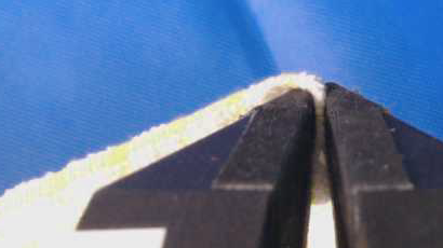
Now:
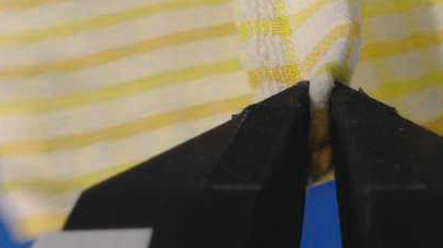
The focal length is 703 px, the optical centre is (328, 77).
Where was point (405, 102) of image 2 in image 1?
out of view
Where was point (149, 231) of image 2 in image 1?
on the gripper
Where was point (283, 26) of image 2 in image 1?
out of view
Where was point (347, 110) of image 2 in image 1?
on the gripper
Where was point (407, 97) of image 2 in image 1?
out of view
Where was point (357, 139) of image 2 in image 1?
on the gripper
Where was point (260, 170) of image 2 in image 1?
on the gripper
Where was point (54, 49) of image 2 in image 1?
out of view
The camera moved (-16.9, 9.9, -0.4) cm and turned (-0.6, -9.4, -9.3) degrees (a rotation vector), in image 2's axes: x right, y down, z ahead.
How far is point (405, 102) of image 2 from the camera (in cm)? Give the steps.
Same point in image 1: out of view, so can't triangulate
Depth by eye ≈ 20.6 cm
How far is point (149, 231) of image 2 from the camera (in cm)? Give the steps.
Same point in image 1: it moves with the camera, so can't triangulate
Depth by eye ≈ 8.0 cm
